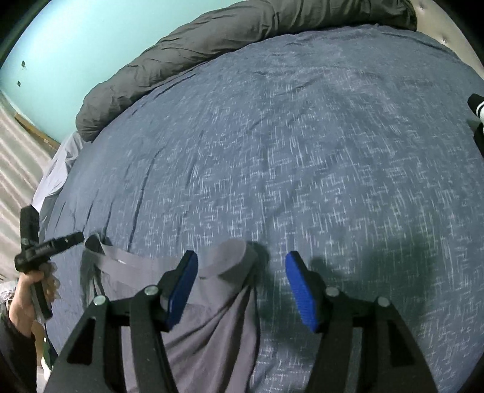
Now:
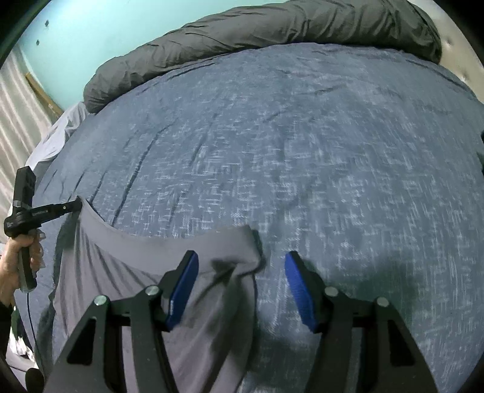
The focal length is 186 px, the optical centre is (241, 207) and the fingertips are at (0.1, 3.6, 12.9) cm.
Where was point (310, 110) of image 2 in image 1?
[289, 111]
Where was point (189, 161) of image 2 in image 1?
[185, 183]
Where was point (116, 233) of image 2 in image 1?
[131, 257]
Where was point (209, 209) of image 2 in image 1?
[208, 225]
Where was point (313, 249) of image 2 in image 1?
[301, 250]
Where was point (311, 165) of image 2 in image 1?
[293, 170]
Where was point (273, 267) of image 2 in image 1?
[268, 269]
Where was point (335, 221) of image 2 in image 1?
[319, 221]
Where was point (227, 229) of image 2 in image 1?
[225, 241]
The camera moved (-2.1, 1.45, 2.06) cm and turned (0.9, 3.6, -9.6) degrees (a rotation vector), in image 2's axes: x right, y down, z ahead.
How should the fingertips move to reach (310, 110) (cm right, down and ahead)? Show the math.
Same point in image 1: (289, 111)
Lens distortion: too large to triangulate
Estimated depth ≈ 22.3 cm
Right of the camera ≈ 9.7 cm
Down from the camera ≈ -13.7 cm
From the fingertips = (right, down, depth) - fingertips = (9.7, -13.7, 22.3) - (0.1, 3.6, 12.9) = (9.6, -17.3, 9.4) cm
If I closed now, would that point be between the fingertips? no
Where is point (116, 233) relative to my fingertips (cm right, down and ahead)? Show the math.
Same point in image 1: (131, 257)
Lens distortion: too large to triangulate
Estimated depth ≈ 20.5 cm
Right of the camera ≈ -16.6 cm
Down from the camera ≈ 3.5 cm
From the fingertips = (right, down, depth) - fingertips = (-16.6, 3.5, 20.5) - (0.1, 3.6, 12.9) = (-16.7, -0.1, 7.6) cm
If I closed now, would that point be between the fingertips? no
